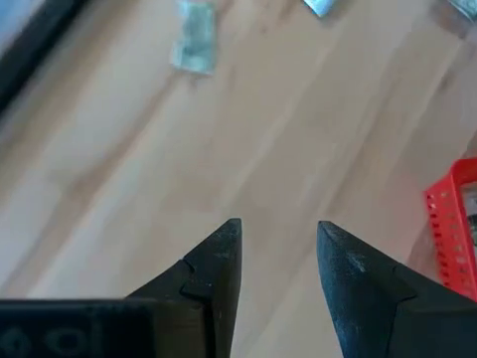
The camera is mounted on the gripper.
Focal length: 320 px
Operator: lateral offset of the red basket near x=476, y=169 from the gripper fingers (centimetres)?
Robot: Should be 13.4 centimetres to the right.
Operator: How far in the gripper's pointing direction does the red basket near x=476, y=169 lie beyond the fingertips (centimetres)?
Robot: 10.2 centimetres along the approach axis.
